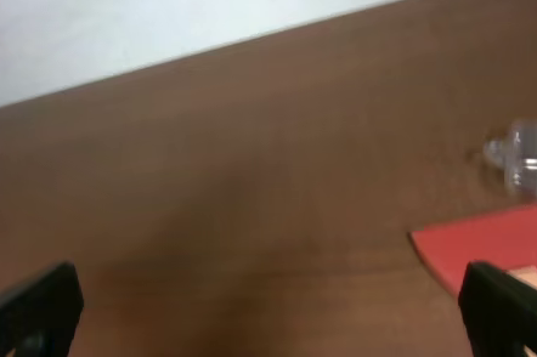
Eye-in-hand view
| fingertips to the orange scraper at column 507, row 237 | 10 inches |
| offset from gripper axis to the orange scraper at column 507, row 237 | right 7 inches, down 4 inches |
